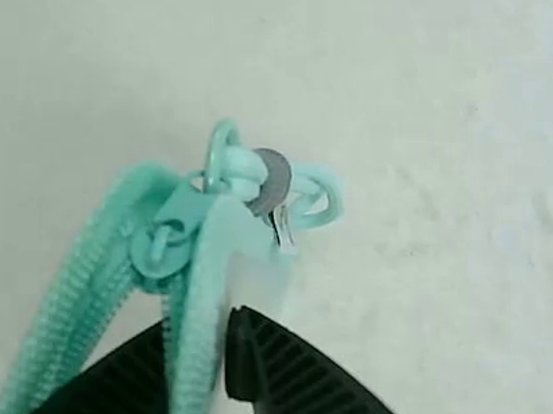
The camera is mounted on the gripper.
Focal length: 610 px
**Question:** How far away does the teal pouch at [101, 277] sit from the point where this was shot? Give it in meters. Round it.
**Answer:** 0.13 m

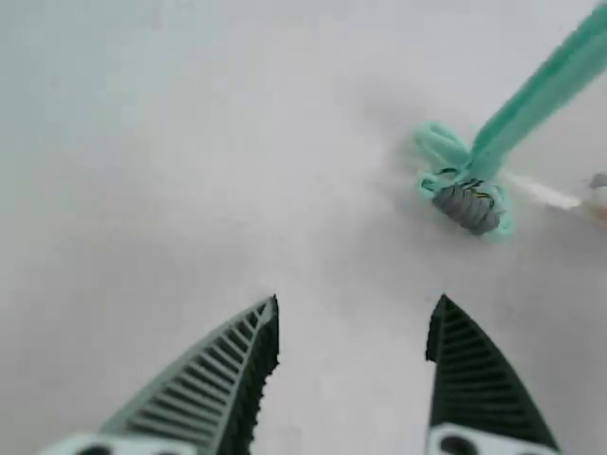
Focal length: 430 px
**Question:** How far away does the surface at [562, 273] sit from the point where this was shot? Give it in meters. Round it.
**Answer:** 0.24 m

